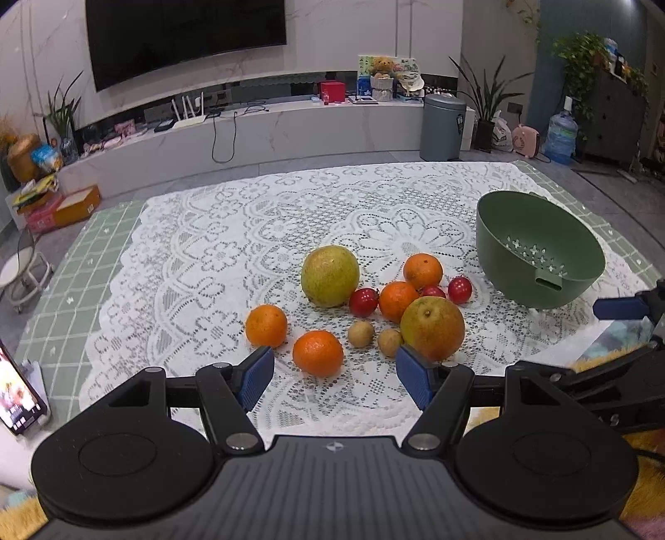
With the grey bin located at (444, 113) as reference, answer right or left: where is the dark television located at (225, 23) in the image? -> left
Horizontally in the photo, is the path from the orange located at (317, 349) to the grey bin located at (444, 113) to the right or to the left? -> right
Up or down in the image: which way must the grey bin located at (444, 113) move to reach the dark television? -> up
